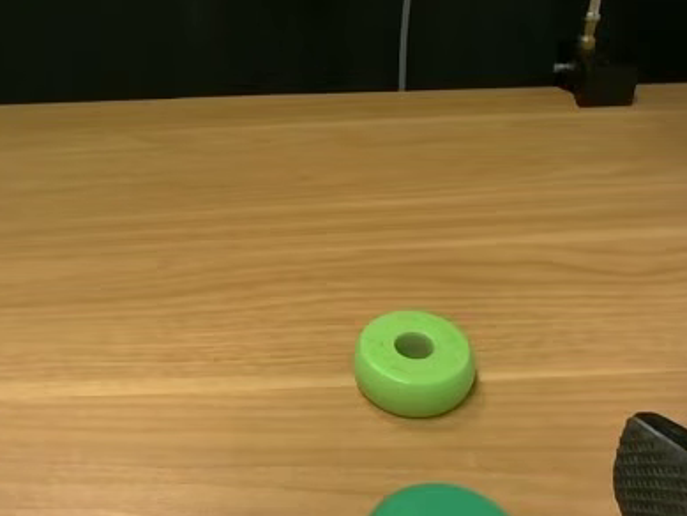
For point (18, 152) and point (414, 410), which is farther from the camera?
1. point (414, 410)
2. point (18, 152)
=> 2
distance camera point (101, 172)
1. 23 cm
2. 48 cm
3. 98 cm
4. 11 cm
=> 2
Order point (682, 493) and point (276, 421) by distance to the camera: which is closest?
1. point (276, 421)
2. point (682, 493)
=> 2
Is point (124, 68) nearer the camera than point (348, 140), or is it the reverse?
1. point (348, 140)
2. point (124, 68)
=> 1
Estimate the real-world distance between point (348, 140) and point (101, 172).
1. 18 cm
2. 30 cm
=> 1
